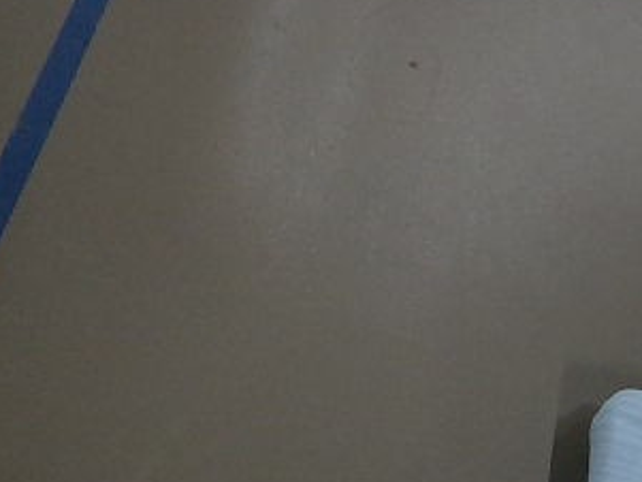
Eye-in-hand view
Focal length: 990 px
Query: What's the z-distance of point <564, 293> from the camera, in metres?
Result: 0.408
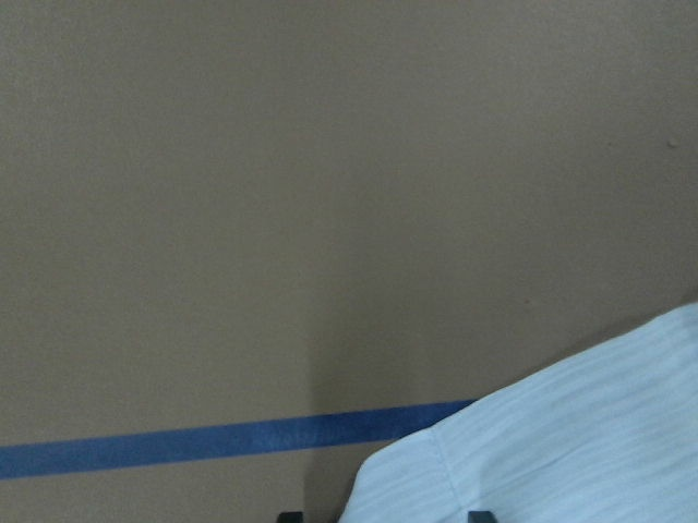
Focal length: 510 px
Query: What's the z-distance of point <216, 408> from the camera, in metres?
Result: 0.159
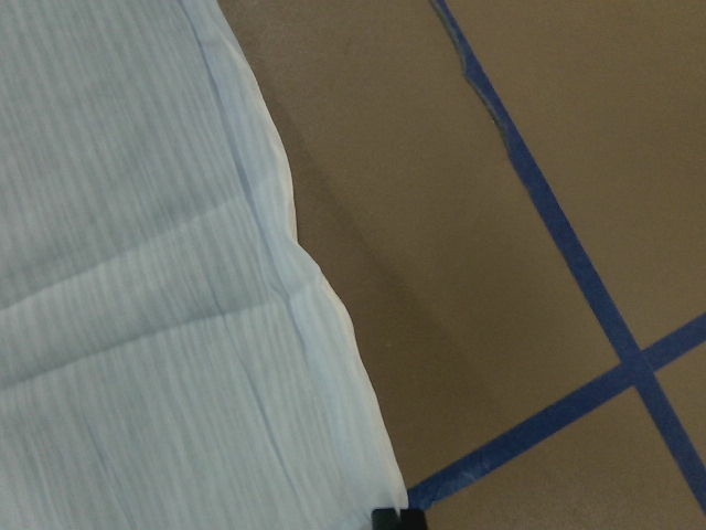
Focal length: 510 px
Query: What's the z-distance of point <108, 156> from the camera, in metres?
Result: 0.201
